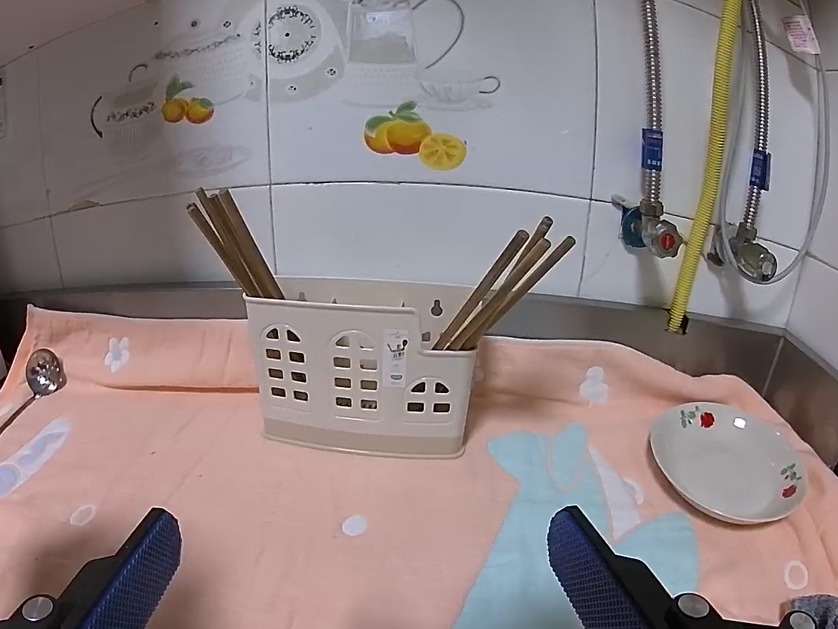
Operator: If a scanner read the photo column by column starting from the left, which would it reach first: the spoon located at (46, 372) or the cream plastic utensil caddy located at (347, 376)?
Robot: the spoon
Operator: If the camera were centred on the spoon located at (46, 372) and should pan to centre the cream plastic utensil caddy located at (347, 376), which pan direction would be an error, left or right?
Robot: left
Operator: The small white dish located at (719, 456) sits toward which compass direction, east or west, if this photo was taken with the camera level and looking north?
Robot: east
